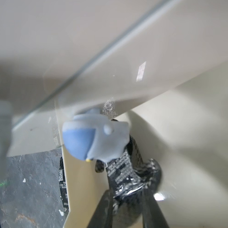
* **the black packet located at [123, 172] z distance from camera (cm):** 13.9
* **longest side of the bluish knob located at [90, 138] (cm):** 3.2
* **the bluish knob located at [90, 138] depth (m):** 0.067
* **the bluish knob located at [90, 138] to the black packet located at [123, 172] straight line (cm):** 8.4
